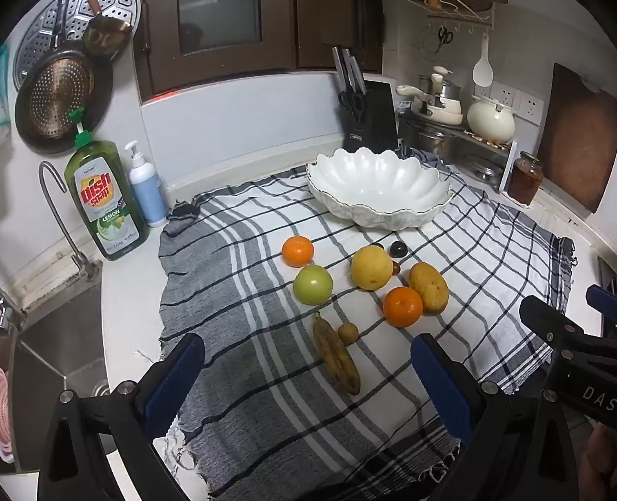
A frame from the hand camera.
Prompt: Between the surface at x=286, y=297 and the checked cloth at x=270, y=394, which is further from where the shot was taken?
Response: The surface at x=286, y=297 lies farther out.

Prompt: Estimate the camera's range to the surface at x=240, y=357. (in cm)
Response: About 25.3 cm from the camera.

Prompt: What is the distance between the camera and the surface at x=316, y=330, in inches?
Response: 10.2 in, roughly.

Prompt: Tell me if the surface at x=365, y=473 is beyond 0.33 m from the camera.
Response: no

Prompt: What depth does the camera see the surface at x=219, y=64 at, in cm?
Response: The camera is 43.0 cm from the surface at x=219, y=64.

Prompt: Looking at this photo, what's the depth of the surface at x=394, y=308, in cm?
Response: Close to 26.7 cm.

